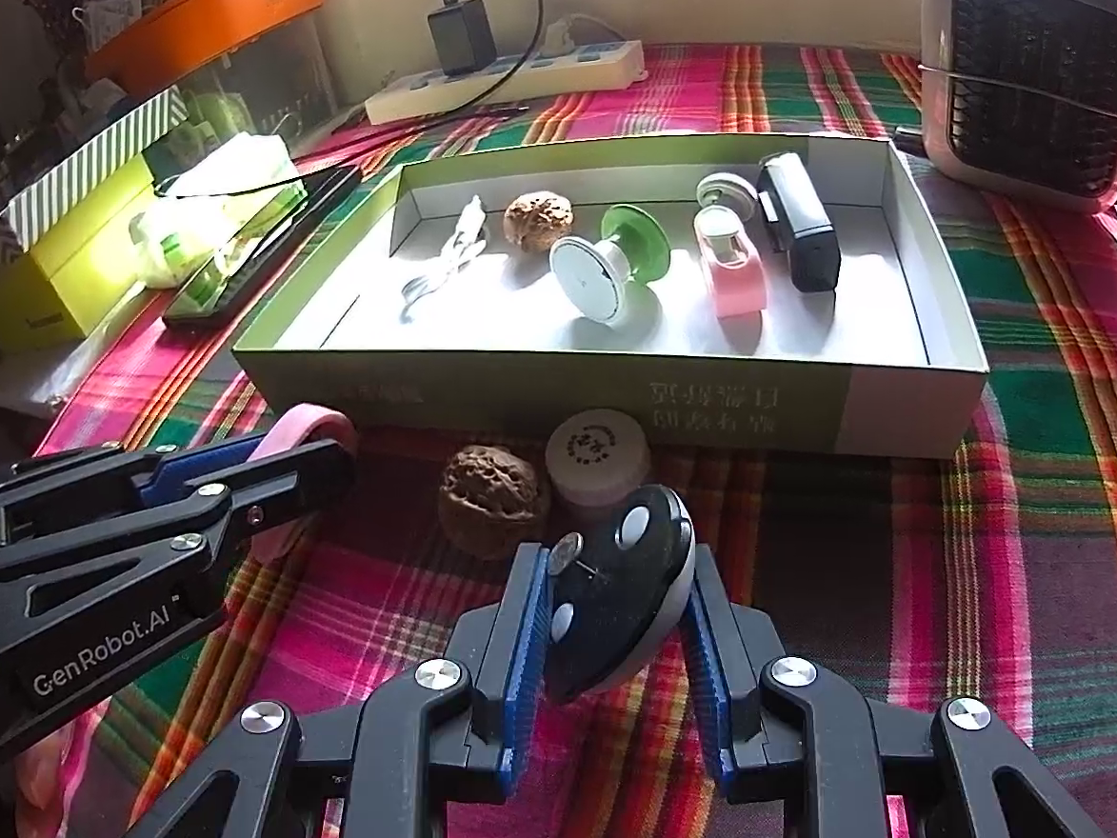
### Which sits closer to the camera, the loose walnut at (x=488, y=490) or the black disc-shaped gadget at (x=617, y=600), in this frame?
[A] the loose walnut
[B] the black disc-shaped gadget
[B]

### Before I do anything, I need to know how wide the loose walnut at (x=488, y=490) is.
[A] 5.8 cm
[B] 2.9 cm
[B]

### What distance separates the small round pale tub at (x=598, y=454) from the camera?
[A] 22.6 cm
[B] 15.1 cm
[B]

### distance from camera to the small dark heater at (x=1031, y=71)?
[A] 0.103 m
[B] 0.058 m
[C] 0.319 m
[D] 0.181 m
[D]

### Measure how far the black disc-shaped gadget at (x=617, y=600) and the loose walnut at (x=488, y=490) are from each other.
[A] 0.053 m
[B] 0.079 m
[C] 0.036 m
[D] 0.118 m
[A]

